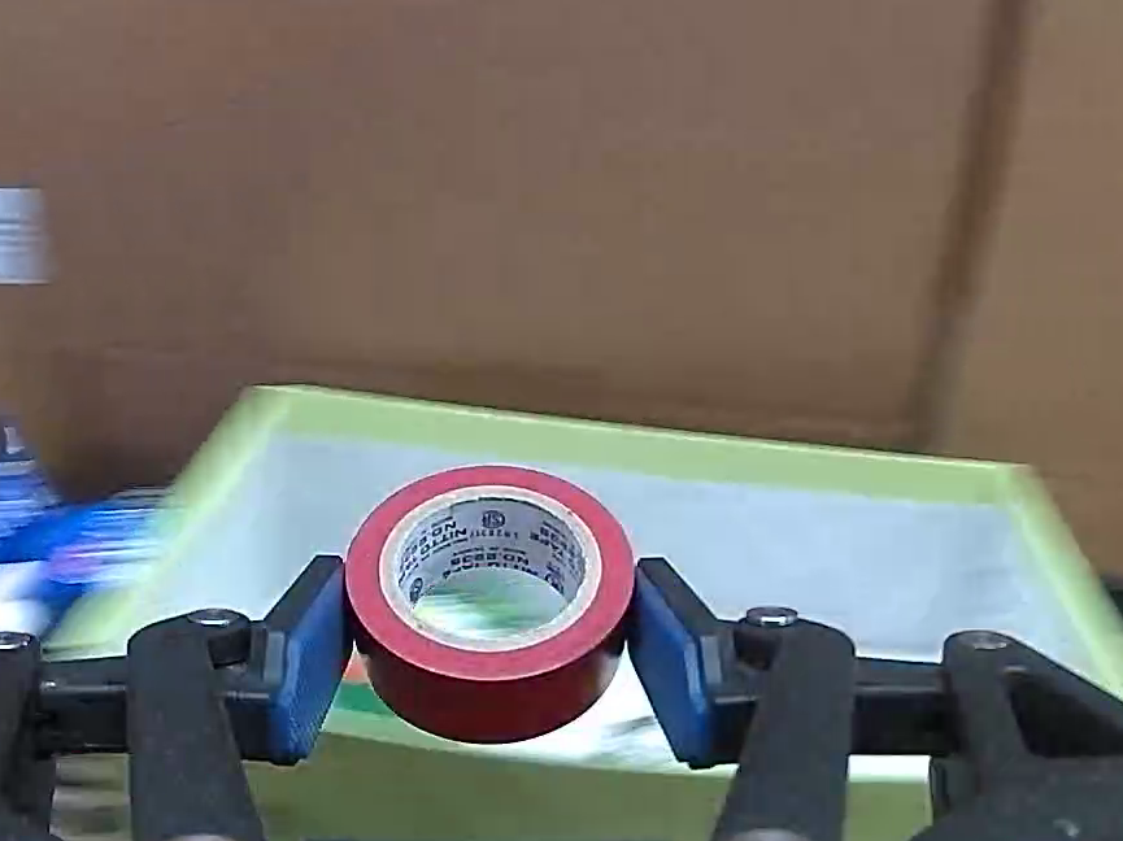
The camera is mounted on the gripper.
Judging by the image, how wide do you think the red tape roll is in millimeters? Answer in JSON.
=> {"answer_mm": 37}
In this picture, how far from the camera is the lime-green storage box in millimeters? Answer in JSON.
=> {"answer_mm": 334}
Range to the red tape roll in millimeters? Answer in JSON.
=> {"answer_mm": 141}
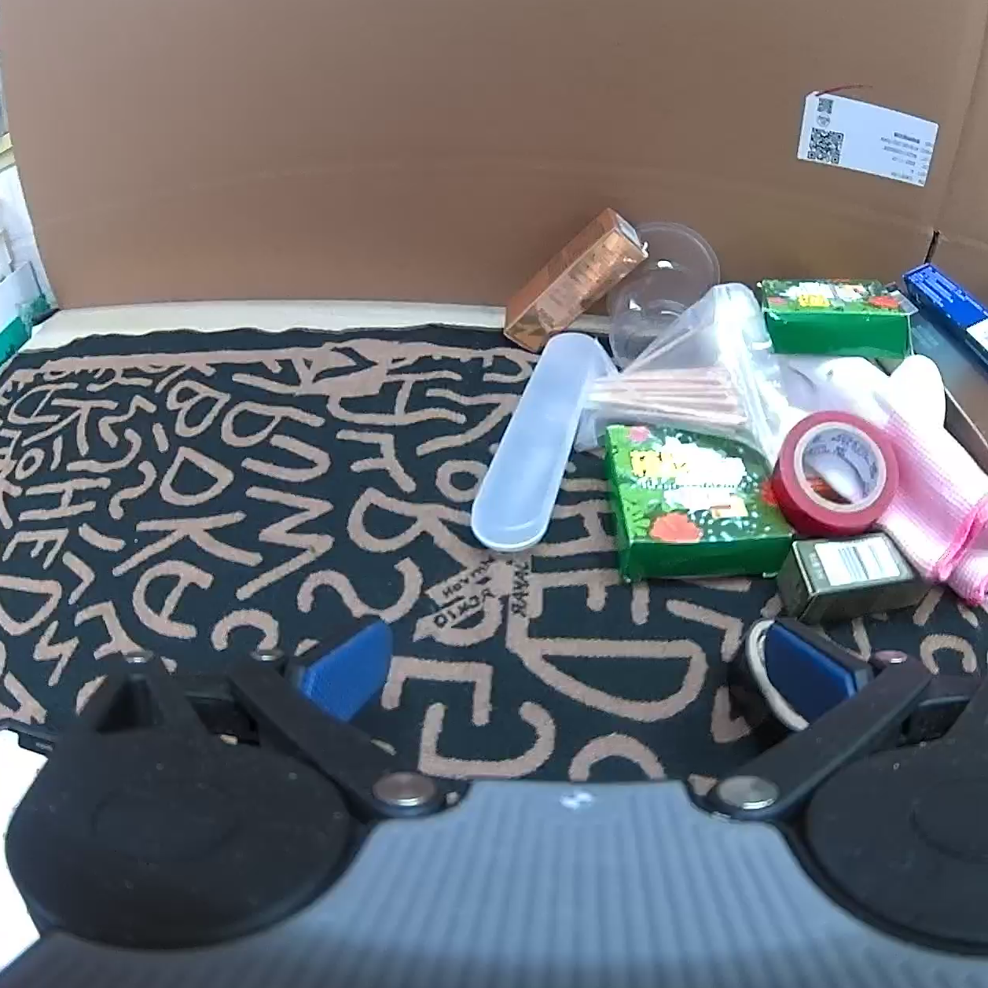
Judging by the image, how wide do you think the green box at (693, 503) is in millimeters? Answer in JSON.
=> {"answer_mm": 60}
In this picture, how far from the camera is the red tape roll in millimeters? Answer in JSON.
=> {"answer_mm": 208}
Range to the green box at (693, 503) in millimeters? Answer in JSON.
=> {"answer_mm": 203}
